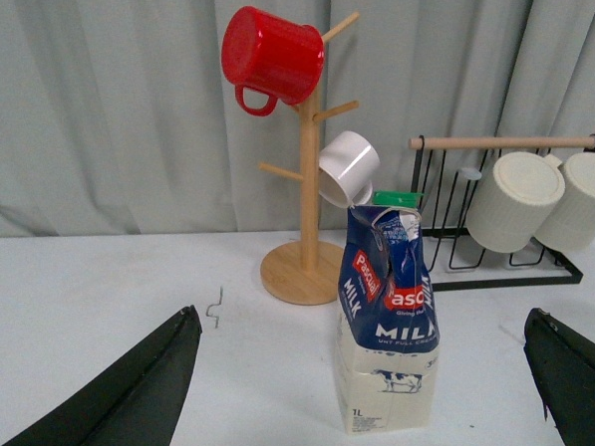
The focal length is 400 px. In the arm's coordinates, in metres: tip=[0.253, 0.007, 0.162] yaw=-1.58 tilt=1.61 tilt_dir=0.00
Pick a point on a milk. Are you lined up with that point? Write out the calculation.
Milk: at (388, 325)
Spot straight below the gripper: below the picture
Error right in the picture ≈ 0.040 m
Error up in the picture ≈ 0.120 m
Picture right, in the arm's axes = (cos(yaw), sin(yaw)) = (cos(-1.58), sin(-1.58)) = (-0.009, -1.000)
Picture up, in the arm's axes = (-sin(yaw), cos(yaw)) = (1.000, -0.009)
Move = error right * picture right + error up * picture up = 0.040 * (-0.009, -1.000) + 0.120 * (1.000, -0.009) = (0.120, -0.041) m
New position = tip + move = (0.253, 0.007) + (0.120, -0.041) = (0.373, -0.034) m
Distance to move = sqrt(0.120^2 + (-0.041)^2) = 0.127 m
Lined up (within 0.02 m)? 0.127 >= 0.02, so no
